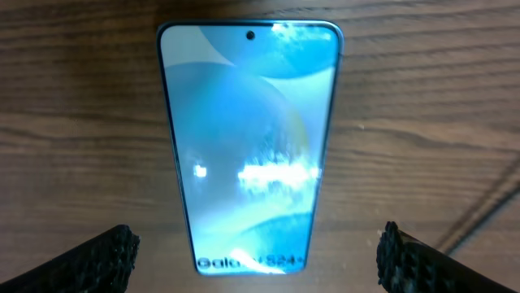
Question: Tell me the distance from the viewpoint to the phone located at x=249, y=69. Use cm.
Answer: Looks like 11.1 centimetres.

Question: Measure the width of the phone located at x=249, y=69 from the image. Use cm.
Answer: About 7.5 centimetres across.

